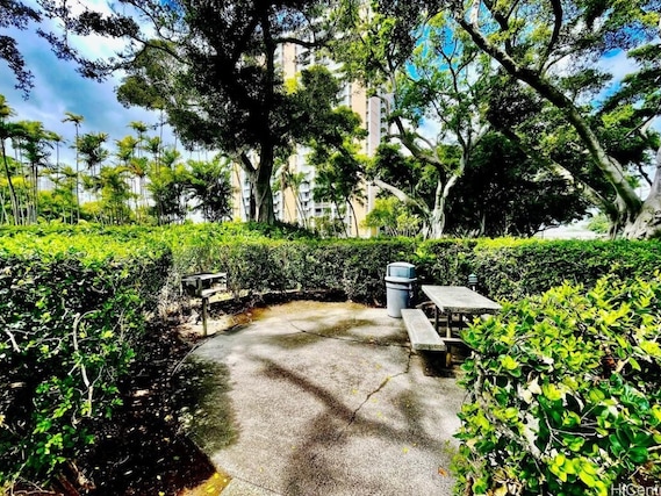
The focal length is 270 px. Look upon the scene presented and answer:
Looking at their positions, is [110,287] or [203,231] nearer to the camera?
[110,287]

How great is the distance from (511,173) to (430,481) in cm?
1843

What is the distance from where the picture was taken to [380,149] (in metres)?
17.5

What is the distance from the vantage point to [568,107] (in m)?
6.48

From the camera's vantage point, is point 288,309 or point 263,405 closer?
point 263,405

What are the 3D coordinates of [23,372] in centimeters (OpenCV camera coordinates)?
(-174, 71, 158)

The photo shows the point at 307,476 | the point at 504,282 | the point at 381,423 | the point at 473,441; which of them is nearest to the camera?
the point at 473,441

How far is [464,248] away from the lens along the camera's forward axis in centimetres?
631

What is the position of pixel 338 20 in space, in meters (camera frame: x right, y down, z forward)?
(0.33, -8.93, 10.71)

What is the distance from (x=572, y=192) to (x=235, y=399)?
21.9 metres

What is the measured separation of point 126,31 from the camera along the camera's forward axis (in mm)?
9335

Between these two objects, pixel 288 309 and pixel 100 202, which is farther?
pixel 100 202

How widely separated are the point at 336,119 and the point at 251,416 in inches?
487

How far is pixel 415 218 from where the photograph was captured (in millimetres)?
19110

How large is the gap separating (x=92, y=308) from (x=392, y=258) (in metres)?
5.39

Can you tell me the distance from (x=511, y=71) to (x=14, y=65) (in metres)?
12.3

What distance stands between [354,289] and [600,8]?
10.6 metres

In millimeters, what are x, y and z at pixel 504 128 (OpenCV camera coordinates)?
(6884, -4712, 10651)

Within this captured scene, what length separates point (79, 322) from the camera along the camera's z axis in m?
1.78

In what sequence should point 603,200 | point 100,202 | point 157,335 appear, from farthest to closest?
point 100,202
point 603,200
point 157,335

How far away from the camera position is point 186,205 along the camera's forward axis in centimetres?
2719

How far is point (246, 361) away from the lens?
3.59 meters

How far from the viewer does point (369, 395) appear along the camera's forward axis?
2.83m
